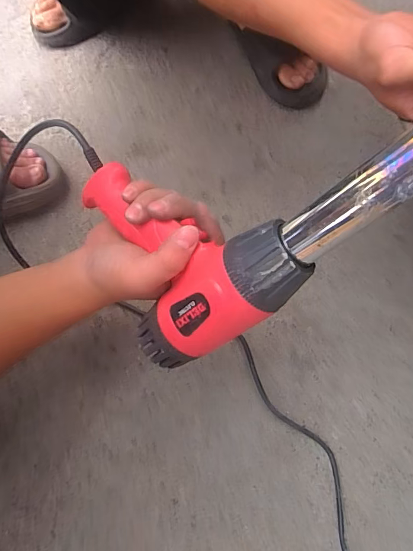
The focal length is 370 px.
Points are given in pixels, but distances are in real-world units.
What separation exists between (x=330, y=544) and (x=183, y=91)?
2.241ft

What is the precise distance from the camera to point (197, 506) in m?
0.436

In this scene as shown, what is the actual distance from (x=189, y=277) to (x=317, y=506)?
1.124 ft

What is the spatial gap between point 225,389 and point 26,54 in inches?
25.98

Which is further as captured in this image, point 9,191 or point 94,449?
point 9,191

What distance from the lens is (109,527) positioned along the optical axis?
0.436m

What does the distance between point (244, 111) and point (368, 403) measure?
19.02 inches

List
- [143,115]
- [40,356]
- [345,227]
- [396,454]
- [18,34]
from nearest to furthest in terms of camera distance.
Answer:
[345,227] → [396,454] → [40,356] → [143,115] → [18,34]

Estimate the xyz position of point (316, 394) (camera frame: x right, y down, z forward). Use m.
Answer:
(0.144, 0.155, 0.466)

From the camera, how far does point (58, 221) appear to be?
575 millimetres

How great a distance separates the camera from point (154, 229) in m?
0.300

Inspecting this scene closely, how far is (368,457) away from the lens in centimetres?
43.3

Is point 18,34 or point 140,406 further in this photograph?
point 18,34

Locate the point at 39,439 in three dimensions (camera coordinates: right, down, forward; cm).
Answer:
(-19.9, 20.1, 47.1)

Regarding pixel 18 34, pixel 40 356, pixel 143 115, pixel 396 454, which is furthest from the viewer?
pixel 18 34

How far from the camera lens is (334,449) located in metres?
0.441

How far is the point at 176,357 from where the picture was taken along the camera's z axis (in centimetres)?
30.3

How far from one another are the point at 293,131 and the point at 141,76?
275mm

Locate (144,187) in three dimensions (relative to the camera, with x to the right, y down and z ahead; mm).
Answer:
(-47, -69, 309)

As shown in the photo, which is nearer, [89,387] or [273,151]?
[89,387]

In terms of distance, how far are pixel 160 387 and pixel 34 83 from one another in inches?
21.35

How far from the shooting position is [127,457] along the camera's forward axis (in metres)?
0.459

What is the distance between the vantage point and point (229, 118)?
2.021ft
